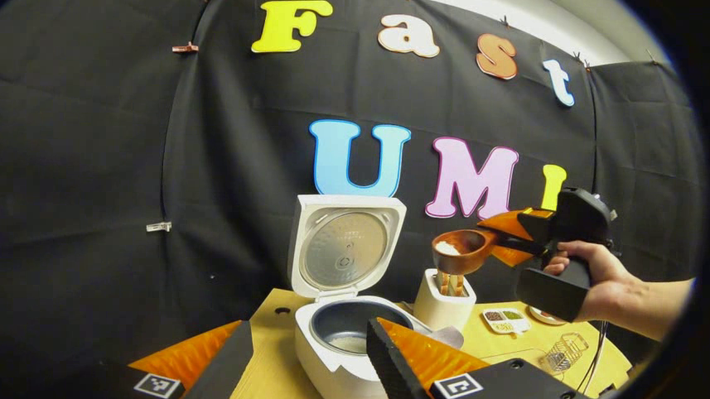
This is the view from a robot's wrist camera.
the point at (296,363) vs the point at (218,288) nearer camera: The point at (296,363).
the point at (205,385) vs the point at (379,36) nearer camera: The point at (205,385).
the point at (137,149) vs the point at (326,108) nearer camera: The point at (137,149).
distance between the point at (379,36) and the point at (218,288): 1.245 m.
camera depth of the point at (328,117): 0.834 m.
